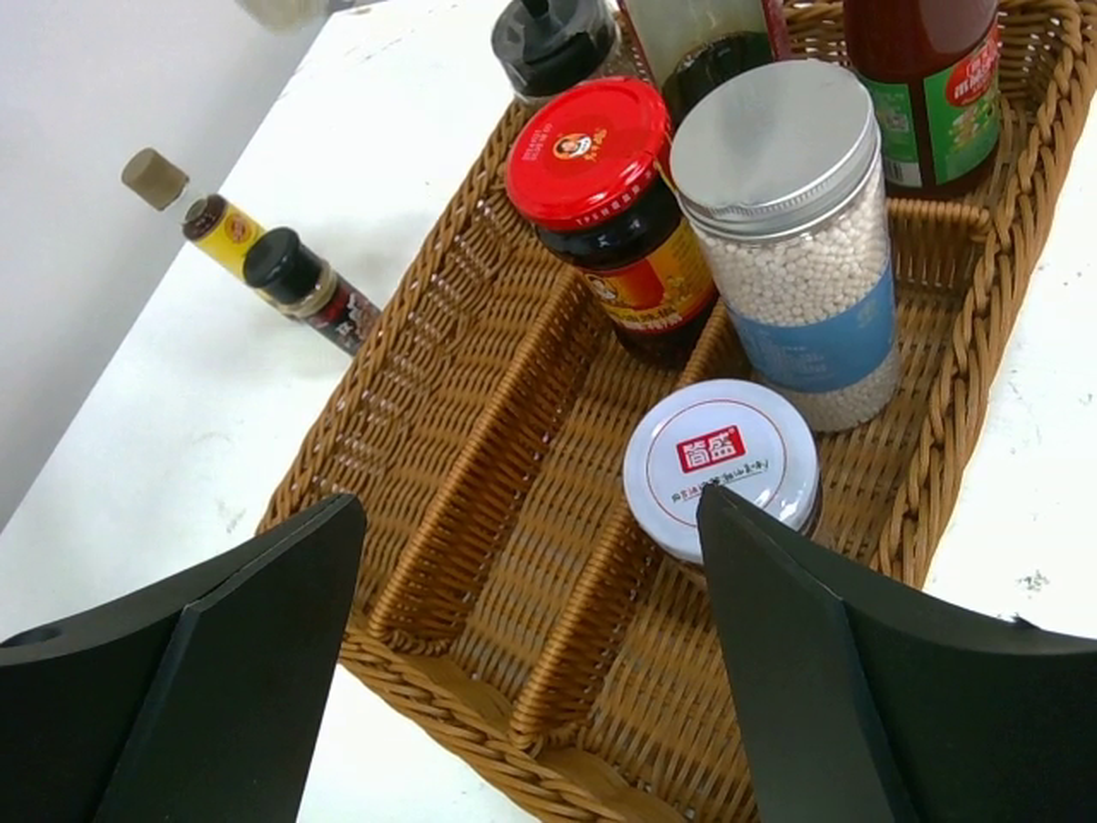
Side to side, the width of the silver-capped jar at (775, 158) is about 5 centimeters.
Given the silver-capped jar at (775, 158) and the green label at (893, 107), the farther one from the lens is the green label.
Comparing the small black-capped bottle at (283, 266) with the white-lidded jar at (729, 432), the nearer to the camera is the white-lidded jar.
